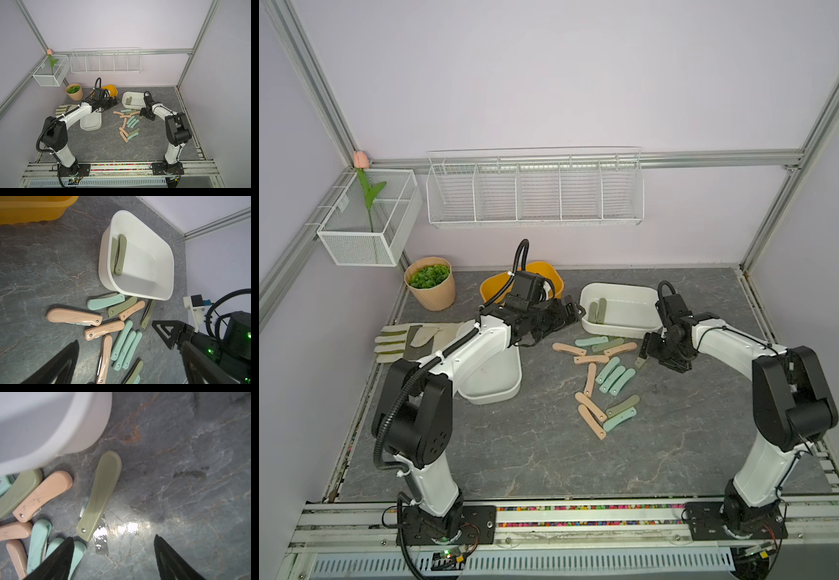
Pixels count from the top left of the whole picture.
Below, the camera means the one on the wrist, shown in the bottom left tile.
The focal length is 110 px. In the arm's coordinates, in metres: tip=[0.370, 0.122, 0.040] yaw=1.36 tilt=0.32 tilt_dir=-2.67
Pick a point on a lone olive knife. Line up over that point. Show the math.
Lone olive knife: at (100, 496)
Spot straight below the gripper: (118, 525)
Offset right in the image ≈ -0.019 m
Offset up in the image ≈ 0.032 m
Image right, in the arm's axes = (cos(yaw), sin(yaw)) = (cos(1.36), sin(1.36)) = (0.209, 0.978)
Image up, in the arm's axes = (-sin(yaw), cos(yaw)) = (-0.978, 0.209)
Move = offset right × image right + offset up × image up = -0.019 × (0.209, 0.978) + 0.032 × (-0.978, 0.209) = (-0.035, -0.012) m
Target = tip + move = (0.370, 0.122) + (-0.035, -0.012) = (0.335, 0.110) m
Length of the move = √((-0.035)² + (-0.012)²) = 0.037 m
Lined up to begin with (within 0.02 m)? 0.037 ≥ 0.02, so no
